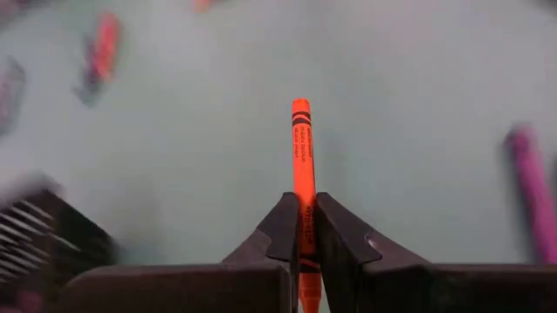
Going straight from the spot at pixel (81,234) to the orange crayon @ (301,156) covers 133 mm.
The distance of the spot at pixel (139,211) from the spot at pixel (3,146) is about 170 mm.
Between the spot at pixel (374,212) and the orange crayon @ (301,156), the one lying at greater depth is the spot at pixel (374,212).
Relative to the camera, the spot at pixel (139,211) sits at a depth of 189 mm.
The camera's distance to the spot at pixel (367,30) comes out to 221 mm.
